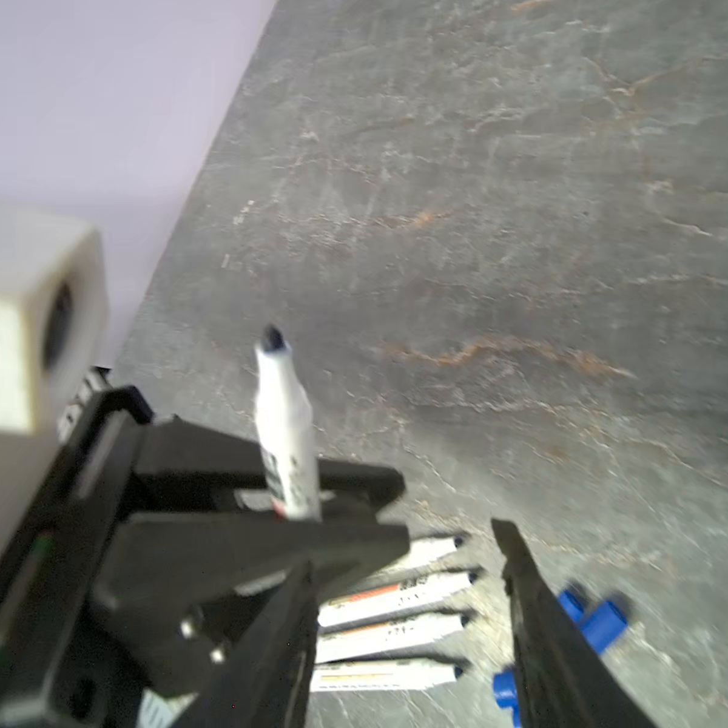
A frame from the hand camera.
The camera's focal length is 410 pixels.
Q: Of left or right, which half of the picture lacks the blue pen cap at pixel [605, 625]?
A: left
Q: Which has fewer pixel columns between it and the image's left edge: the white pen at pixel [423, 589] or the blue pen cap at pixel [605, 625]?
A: the white pen
